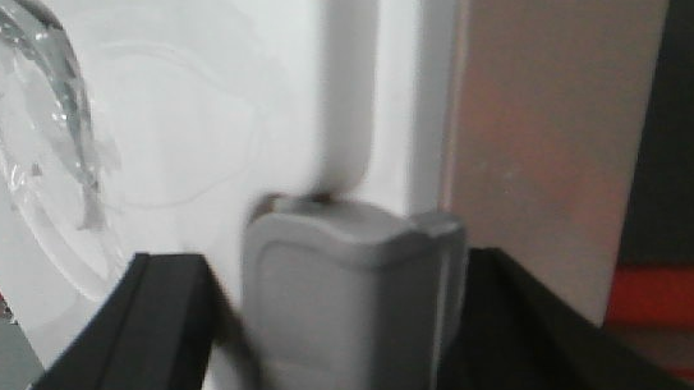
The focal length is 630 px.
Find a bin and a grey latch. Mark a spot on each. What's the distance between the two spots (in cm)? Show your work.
Bin: pixel (221, 27), depth ≈ 10.0 cm
Grey latch: pixel (348, 321), depth ≈ 8.0 cm
Gap across the image ≈ 4.4 cm
Depth gap = 10.0 − 8.0 = 2.0 cm
Distance = √(gap across the image² + depth gap²) = √(4.4² + 2.0²) = 4.8 cm
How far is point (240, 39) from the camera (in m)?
0.096
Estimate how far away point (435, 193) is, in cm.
9.1
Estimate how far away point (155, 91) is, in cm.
11.0
